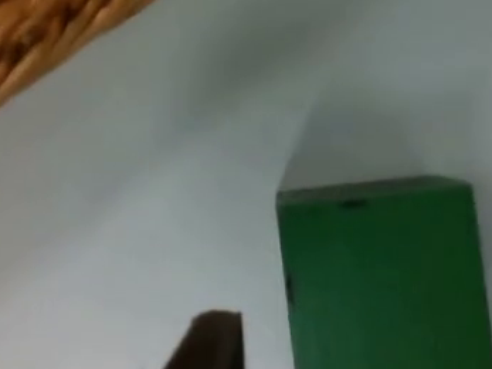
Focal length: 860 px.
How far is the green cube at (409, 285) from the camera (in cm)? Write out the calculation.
True span ≈ 4.8 cm
Endpoints: (286, 300), (483, 277)
Span in pixels = √((483 - 286)² + (300 - 277)²) = 198 px
Depth = focal length · true span / span in pixels = 860 · 4.8 / 198 = 20.8 cm
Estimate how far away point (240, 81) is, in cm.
25.6
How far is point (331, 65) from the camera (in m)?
0.257
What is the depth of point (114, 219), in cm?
25.5
